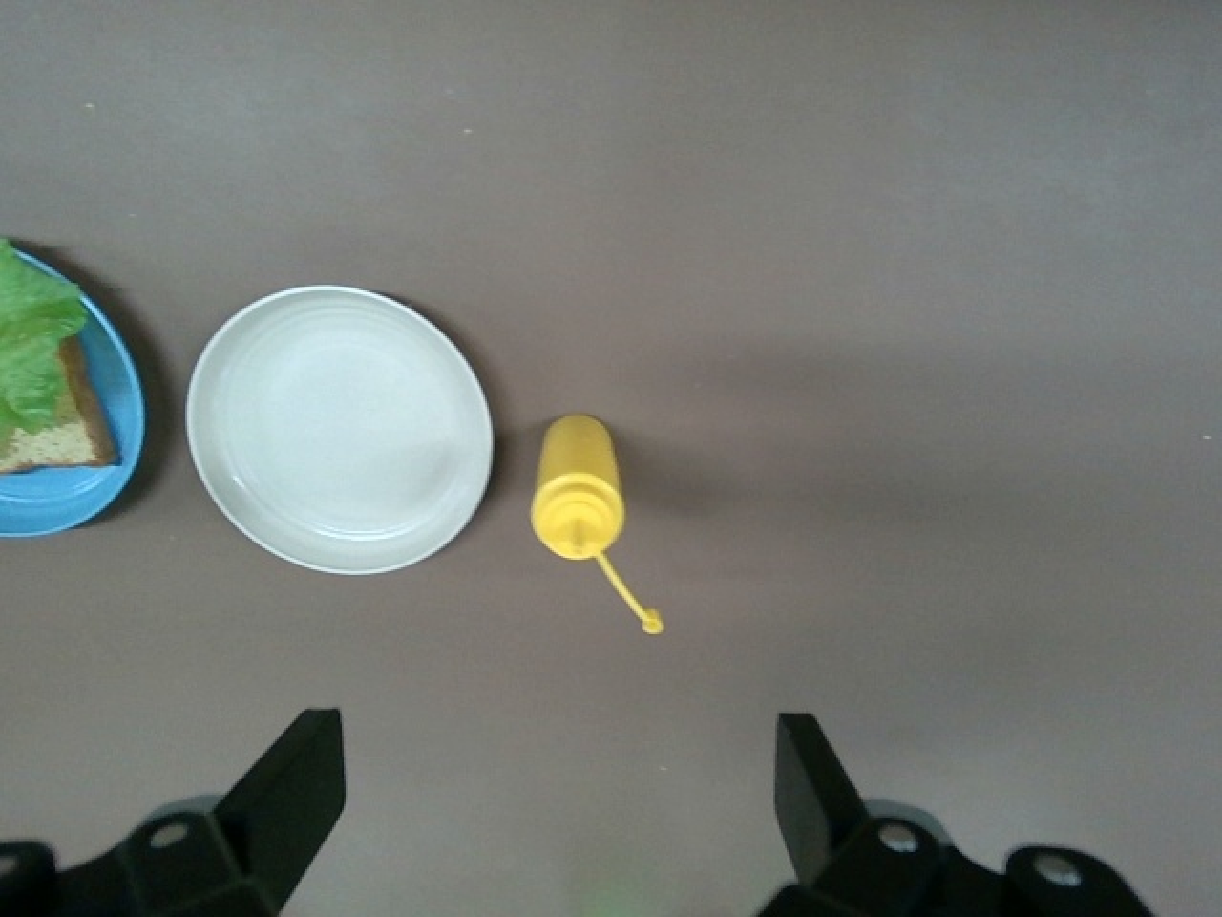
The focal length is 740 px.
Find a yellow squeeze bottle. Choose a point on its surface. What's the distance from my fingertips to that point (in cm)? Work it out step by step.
Where the fingertips would meet: pixel (566, 730), depth ≈ 16.4 cm
Yellow squeeze bottle: pixel (579, 501), depth ≈ 37.9 cm
Ahead = object depth − fingertip depth = 37.9 − 16.4 = 21.5 cm
Right of the fingertips ≈ -0.8 cm
Down from the fingertips ≈ -3.9 cm
Straight-line distance = √(ahead² + right² + down²) = √(21.5² + (-0.8)² + (-3.9)²) = 21.9 cm
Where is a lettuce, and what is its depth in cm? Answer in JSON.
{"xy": [41, 304], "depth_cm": 44.6}
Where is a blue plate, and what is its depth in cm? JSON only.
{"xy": [44, 501], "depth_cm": 50.3}
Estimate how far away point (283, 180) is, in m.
0.461
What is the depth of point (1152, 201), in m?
0.489
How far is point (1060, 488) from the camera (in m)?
0.551
